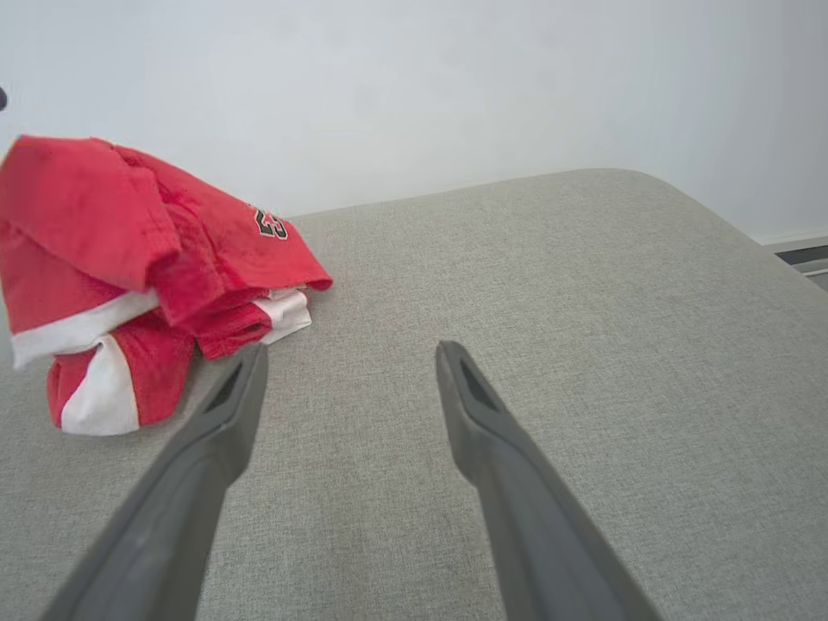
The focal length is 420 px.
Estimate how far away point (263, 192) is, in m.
0.600
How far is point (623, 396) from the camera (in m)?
0.235
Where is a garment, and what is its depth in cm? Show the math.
Pixel: (148, 268)
Endpoints: (52, 138), (192, 352)
Size in the image = √((192 - 52)² + (352 - 138)²) = 256 px
Real size ≈ 13.3 cm
Distance = focal length × real size / size in the image = 420 × 13.3 / 256 = 21.8 cm
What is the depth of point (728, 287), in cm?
29.2
